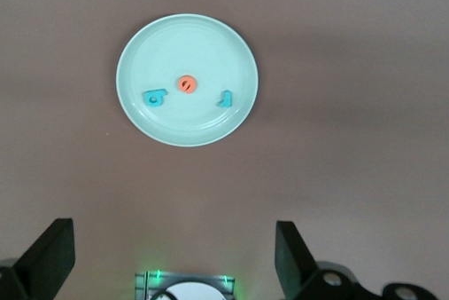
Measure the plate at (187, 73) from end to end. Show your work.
Real size ≈ 19.7 cm
Opposite edges: (116, 80), (257, 80)
Size in the image = 257 − 116 = 141 px
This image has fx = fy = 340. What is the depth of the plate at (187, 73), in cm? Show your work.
Distance = focal length × real size / size in the image = 340 × 19.7 / 141 = 47.5 cm
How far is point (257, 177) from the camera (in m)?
0.575
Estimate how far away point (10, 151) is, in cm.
55.2
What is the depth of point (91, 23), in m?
0.471
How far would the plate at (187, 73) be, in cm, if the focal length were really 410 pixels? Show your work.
Distance = focal length × real size / size in the image = 410 × 19.7 / 141 = 57.3 cm
